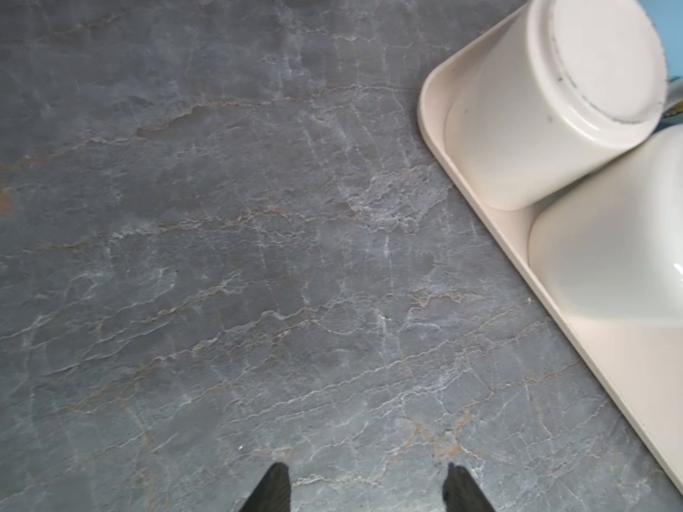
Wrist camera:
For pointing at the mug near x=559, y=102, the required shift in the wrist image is up.
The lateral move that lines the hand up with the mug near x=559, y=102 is 8.1 cm to the right.
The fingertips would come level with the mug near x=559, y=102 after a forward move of 9.6 cm.
